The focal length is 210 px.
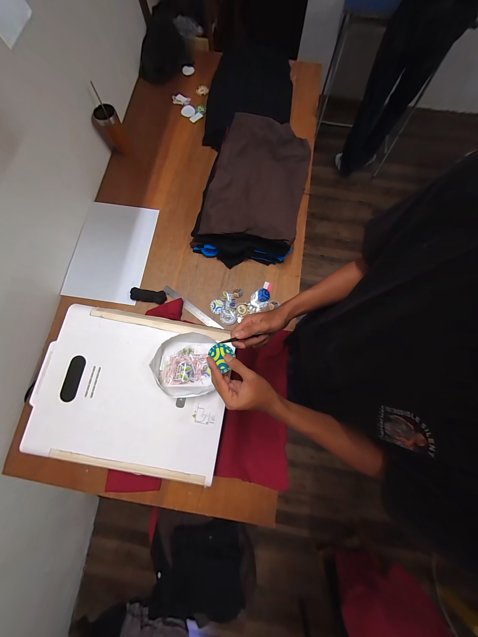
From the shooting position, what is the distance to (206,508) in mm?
647

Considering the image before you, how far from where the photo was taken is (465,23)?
43.07 inches

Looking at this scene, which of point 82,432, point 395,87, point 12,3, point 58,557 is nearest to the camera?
point 12,3

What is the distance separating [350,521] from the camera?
1.303m

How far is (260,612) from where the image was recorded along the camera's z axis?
1185 mm

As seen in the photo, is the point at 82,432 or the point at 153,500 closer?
the point at 82,432

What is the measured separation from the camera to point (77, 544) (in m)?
1.283

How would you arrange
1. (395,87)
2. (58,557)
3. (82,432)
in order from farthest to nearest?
1. (395,87)
2. (58,557)
3. (82,432)

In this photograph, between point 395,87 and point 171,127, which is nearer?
point 171,127

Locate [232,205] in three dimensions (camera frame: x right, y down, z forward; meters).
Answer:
(-0.022, -0.395, 0.729)

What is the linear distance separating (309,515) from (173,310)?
5.106 ft

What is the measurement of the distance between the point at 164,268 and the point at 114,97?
102.6 centimetres

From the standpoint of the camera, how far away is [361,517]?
130.4 centimetres

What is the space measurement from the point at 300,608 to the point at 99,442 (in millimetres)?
1572

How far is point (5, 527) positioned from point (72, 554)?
40.2cm

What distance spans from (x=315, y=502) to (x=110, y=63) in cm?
262.4

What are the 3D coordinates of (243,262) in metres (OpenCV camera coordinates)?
(0.017, -0.223, 0.829)

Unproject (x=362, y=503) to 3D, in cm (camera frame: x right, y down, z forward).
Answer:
(79.0, 118.2, 132.8)

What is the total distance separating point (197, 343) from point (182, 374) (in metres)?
0.093

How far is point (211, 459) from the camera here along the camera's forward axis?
54.3cm

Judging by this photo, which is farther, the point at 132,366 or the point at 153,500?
the point at 153,500

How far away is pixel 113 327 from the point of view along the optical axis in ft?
1.951

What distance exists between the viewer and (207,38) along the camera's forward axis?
103.7 cm
